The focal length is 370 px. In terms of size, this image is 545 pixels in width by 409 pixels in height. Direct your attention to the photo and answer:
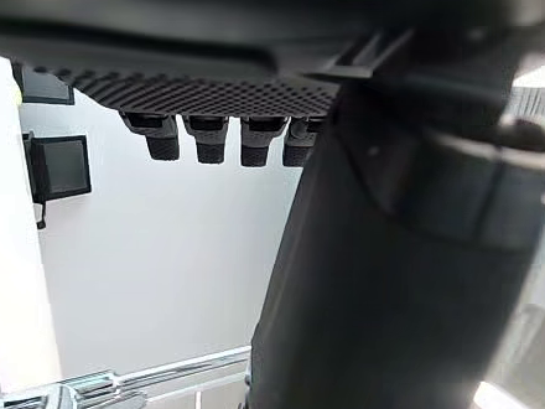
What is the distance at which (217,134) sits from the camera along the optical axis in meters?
0.127

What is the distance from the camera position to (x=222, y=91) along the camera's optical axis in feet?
0.252

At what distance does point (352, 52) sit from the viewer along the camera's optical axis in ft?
0.162

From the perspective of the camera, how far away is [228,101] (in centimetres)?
8.3

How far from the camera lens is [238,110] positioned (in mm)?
92

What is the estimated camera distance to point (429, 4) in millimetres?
45

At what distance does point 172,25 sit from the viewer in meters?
0.045

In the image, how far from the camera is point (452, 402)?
0.181 ft

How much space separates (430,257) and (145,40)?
0.046 m

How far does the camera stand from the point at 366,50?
0.049 metres

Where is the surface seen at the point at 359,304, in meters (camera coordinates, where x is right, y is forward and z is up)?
(0.013, 0.054, -0.014)

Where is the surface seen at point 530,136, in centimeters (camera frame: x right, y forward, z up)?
(3.3, 5.0, 0.8)

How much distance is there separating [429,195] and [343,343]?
25 millimetres

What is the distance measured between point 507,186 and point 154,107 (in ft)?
0.236

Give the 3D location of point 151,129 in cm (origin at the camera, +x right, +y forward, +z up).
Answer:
(-3.8, 11.6, 2.4)

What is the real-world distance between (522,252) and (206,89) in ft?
0.200

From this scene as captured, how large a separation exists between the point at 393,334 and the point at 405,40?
0.127 feet

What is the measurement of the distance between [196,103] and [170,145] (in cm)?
5.6
